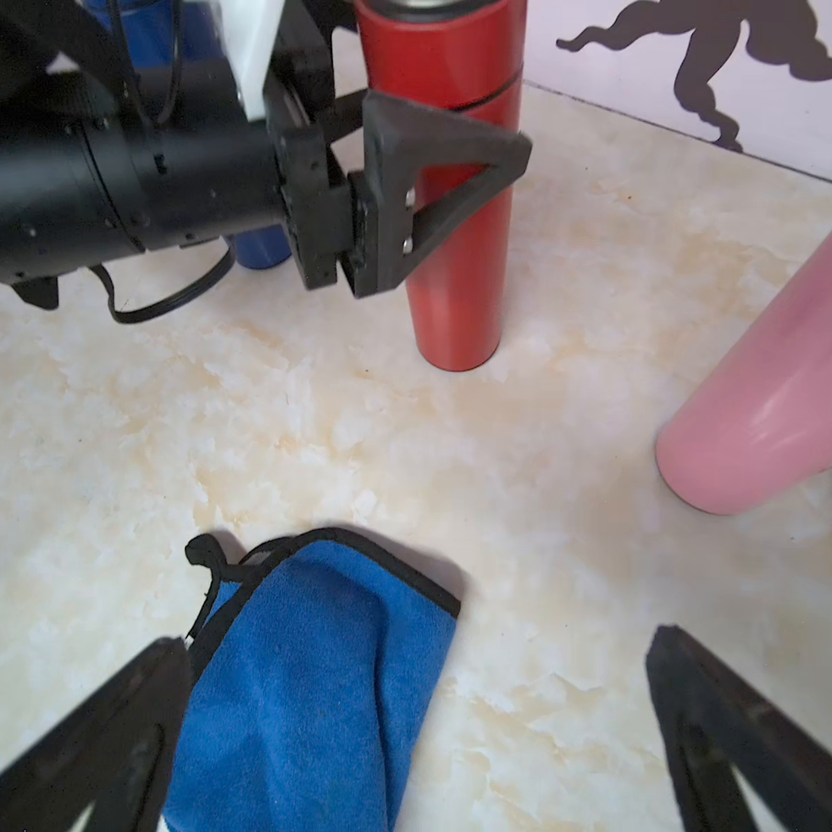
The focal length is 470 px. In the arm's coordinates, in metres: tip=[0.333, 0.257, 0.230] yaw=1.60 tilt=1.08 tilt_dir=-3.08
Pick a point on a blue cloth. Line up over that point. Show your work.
Blue cloth: pixel (321, 645)
Where the gripper would land: (440, 723)
Error right in the picture ≈ -0.067 m
Error up in the picture ≈ 0.034 m
Picture right, in the arm's axes = (cos(yaw), sin(yaw)) = (cos(1.60), sin(1.60)) = (-0.029, 1.000)
Picture up, in the arm's axes = (-sin(yaw), cos(yaw)) = (-1.000, -0.029)
Move = error right × picture right + error up × picture up = -0.067 × (-0.029, 1.000) + 0.034 × (-1.000, -0.029) = (-0.032, -0.068) m
Target = tip + move = (0.333, 0.257) + (-0.032, -0.068) = (0.301, 0.189) m
Distance to move = √((-0.032)² + (-0.068)²) = 0.075 m
Already lined up (within 0.02 m)? 0.075 ≥ 0.02, so no
